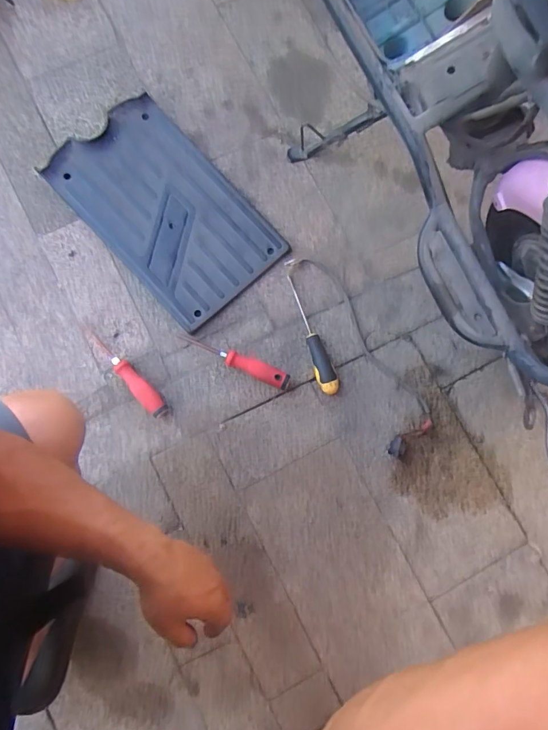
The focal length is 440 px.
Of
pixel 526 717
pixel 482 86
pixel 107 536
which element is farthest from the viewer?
pixel 482 86

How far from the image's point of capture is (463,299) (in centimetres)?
57.9

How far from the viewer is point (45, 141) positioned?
78.3 centimetres

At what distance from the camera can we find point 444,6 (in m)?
0.652

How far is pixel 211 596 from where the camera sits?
1.411 ft

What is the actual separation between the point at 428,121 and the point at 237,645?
2.643ft

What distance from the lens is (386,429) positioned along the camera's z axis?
29.95 inches

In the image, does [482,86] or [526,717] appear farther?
[482,86]

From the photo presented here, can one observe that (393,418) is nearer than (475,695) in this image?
No

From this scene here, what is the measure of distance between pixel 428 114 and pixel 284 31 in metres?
0.511

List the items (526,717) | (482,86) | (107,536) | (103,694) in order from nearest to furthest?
(526,717)
(107,536)
(482,86)
(103,694)

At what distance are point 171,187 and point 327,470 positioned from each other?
0.568 m

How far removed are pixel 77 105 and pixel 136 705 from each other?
3.312ft

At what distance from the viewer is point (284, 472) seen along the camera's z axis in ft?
2.443

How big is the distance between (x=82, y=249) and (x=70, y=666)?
67.2 centimetres

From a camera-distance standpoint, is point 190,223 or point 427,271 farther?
point 190,223

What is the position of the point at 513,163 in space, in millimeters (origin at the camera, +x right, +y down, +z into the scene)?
(323, -272, 594)

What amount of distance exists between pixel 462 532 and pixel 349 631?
0.245 meters

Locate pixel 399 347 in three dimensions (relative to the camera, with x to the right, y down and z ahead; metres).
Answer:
(0.225, -0.032, 0.790)

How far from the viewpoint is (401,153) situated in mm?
846

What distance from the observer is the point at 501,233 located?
0.680 metres

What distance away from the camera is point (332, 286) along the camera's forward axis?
2.603 feet

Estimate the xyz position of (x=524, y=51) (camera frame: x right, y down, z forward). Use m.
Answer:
(0.209, -0.262, 0.368)
